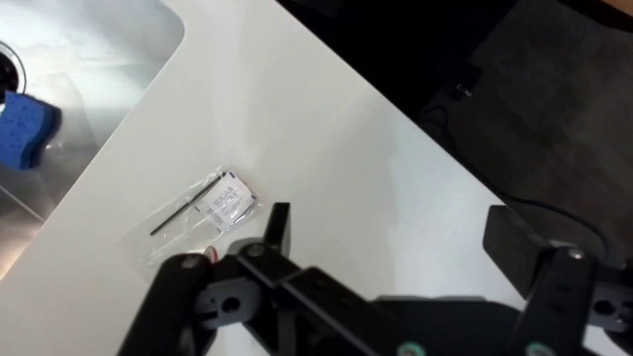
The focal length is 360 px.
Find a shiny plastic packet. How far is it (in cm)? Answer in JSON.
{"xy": [216, 204], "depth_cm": 42.1}
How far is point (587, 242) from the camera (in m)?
1.329
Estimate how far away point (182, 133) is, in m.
0.415
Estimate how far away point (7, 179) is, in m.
0.566
